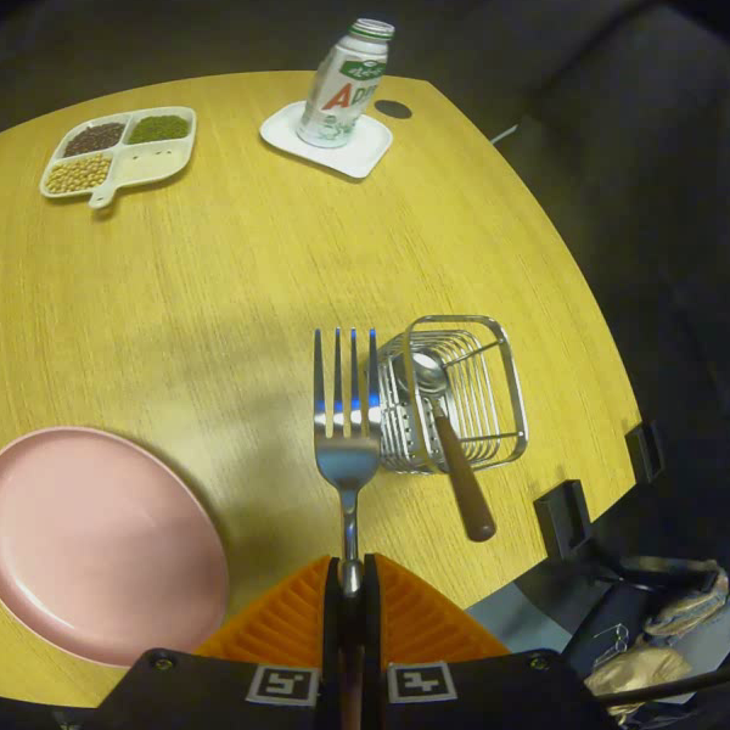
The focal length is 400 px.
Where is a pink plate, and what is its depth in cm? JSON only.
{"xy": [100, 559], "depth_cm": 22.0}
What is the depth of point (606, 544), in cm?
103.8
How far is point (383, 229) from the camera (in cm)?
35.8
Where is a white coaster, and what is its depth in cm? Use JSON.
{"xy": [354, 157], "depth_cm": 35.9}
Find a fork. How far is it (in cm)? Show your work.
Position in the image: (349, 447)
Edges: (316, 463), (378, 463)
Apparent size = 378 - 316 = 62 px
Actual size ~ 2.3 cm
Depth = focal length * actual size / apparent size = 400 * 2.3 / 62 = 14.8 cm
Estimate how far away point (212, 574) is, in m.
0.241
